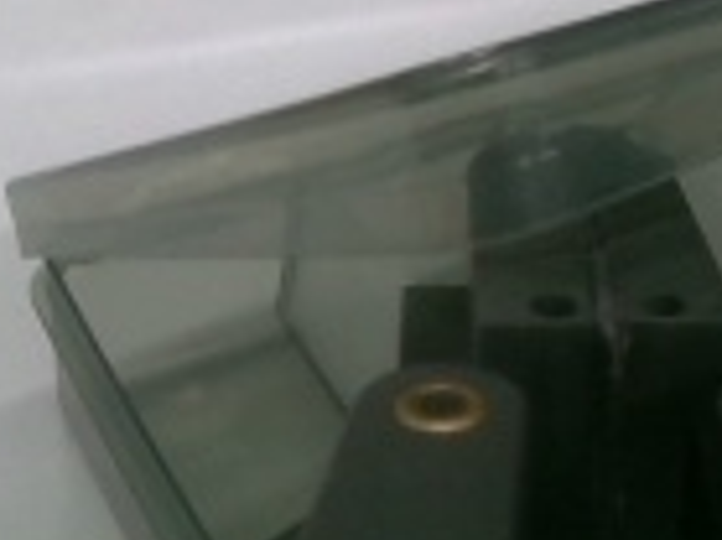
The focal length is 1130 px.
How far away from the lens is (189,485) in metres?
0.202

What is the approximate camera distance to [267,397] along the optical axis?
0.712 ft

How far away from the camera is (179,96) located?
0.905 feet

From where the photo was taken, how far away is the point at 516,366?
0.264ft

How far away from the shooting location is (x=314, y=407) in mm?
217

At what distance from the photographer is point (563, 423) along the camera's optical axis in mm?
79

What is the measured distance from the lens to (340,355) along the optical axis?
21.7 cm

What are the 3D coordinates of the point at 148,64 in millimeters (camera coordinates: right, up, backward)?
(-53, 51, -282)

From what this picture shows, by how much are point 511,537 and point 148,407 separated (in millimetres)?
157

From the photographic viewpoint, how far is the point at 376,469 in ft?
0.221

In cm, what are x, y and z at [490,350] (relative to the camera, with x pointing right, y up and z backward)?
(0.9, -0.6, -8.2)

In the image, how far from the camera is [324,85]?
286 millimetres

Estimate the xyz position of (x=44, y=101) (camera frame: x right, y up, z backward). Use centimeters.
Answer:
(-7.3, 4.0, -26.6)

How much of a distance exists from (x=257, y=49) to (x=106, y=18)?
0.039 meters

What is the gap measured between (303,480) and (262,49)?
130 mm
